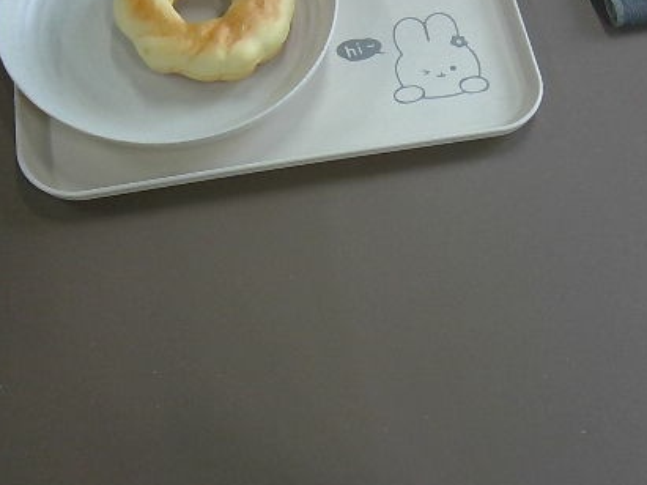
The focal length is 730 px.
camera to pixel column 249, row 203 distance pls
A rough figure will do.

About 0.42m.

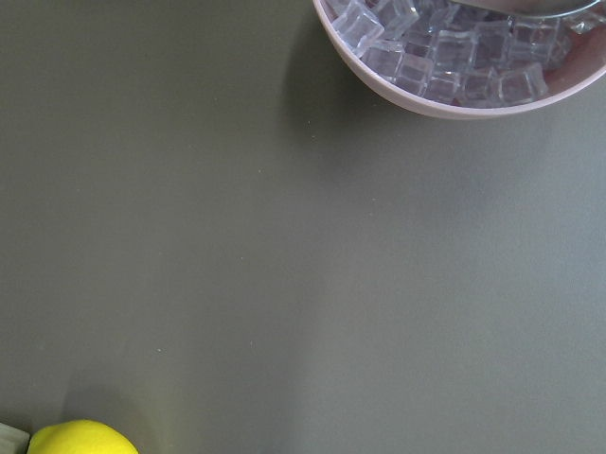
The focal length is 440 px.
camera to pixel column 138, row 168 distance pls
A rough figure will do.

About 0.34m.

